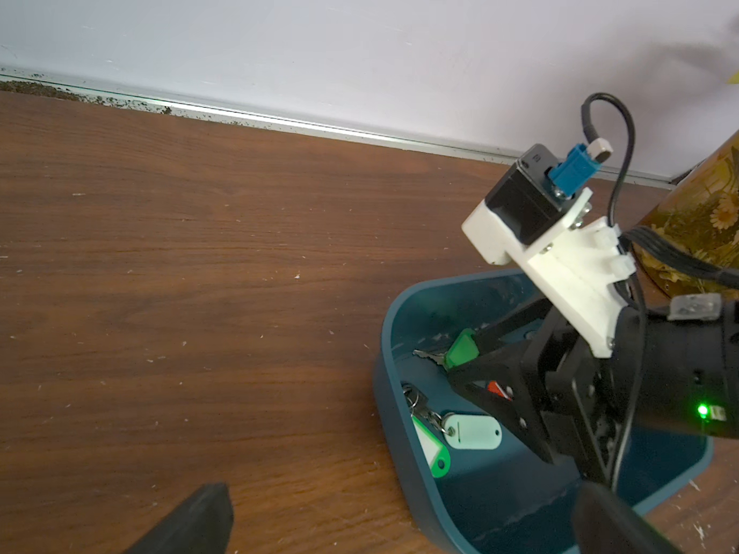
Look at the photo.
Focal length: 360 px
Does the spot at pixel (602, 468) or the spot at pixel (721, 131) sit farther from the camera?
The spot at pixel (721, 131)

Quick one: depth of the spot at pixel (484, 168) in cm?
44.9 cm

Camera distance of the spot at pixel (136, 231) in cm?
28.7 cm

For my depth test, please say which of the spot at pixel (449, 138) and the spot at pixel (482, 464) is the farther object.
The spot at pixel (449, 138)

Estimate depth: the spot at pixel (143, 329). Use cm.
25.0 cm

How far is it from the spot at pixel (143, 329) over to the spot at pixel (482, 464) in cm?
25.0 cm

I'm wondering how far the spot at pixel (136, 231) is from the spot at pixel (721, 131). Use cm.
79.5 cm

